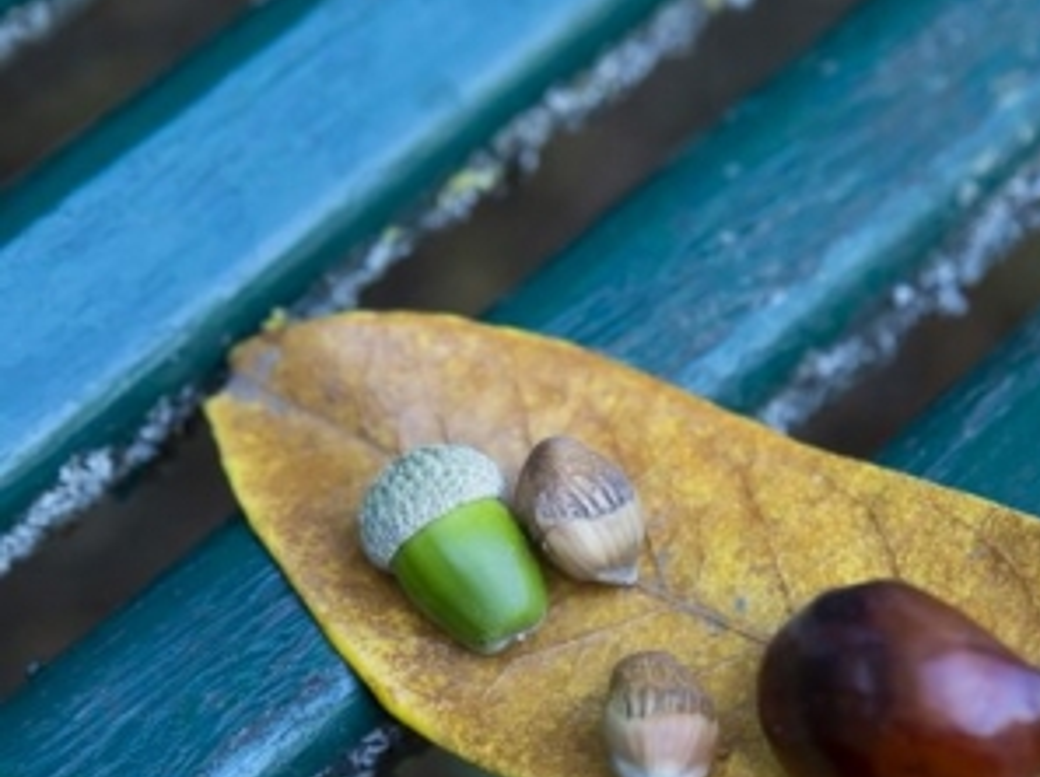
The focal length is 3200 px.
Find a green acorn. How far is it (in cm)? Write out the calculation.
Position in the image: (453, 547)
Opposite edges: (393, 460), (516, 642)
Size in the image = √((516 − 393)² + (642 − 460)²) = 220 px
True size ≈ 2.5 cm
Depth = focal length × true size / size in the image = 3200 × 2.5 / 220 = 36.4 cm
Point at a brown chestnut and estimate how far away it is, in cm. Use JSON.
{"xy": [908, 712], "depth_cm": 33.5}
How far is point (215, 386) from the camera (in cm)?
39.6
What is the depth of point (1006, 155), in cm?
40.6
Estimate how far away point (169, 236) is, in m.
0.40
